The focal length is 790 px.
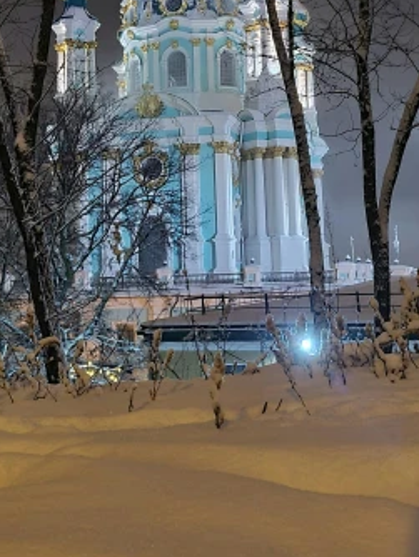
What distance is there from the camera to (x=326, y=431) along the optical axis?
2788 mm

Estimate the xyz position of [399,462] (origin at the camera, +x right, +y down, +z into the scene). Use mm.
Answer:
(508, 485, 2239)

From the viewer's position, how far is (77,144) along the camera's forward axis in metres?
14.9

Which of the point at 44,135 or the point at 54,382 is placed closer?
the point at 54,382

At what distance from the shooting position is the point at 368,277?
160 ft

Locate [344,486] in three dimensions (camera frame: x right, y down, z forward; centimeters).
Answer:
(35, 53, 218)

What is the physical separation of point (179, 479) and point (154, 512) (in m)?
0.24

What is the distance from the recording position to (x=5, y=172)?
22.6 feet

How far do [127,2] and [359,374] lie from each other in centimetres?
4668

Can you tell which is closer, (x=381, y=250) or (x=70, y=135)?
(x=381, y=250)

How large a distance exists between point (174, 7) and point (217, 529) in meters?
47.4

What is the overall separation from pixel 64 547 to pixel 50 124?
1538 centimetres

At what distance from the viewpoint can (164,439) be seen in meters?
2.69

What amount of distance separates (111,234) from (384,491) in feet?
45.0

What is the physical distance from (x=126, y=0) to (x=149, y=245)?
34.9 metres

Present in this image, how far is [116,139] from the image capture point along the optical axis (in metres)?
17.7

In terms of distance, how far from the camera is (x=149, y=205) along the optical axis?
1585cm

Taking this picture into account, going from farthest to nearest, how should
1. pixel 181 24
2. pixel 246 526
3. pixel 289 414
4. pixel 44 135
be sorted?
pixel 181 24 > pixel 44 135 > pixel 289 414 > pixel 246 526

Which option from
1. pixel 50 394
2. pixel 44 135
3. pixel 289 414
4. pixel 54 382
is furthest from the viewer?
pixel 44 135

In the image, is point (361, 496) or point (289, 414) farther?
point (289, 414)

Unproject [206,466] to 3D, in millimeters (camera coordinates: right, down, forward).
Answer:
(-13, 521, 2328)

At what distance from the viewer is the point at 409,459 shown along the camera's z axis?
2.25m

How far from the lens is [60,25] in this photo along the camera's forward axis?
151ft
